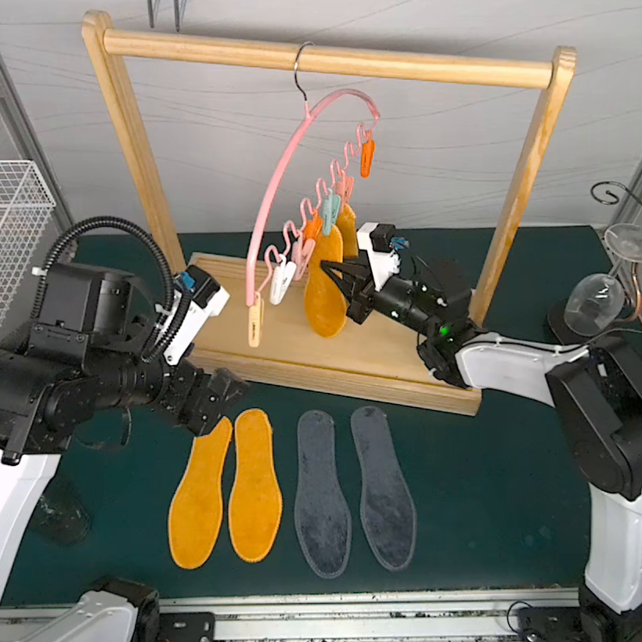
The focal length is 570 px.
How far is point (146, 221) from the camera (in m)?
0.867
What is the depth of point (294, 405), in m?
0.984
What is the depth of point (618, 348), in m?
0.571
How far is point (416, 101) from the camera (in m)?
1.032
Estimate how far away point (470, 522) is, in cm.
85.6
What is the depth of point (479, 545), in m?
0.837
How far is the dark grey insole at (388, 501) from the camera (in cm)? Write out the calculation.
Actual span ~ 20.4 cm
Opposite edges: (385, 432), (391, 570)
Span in the image = sqrt((391 - 385)**2 + (570 - 432)**2) = 138 px
Depth = focal length * actual span / span in the image = 570 * 20.4 / 138 = 84.3 cm
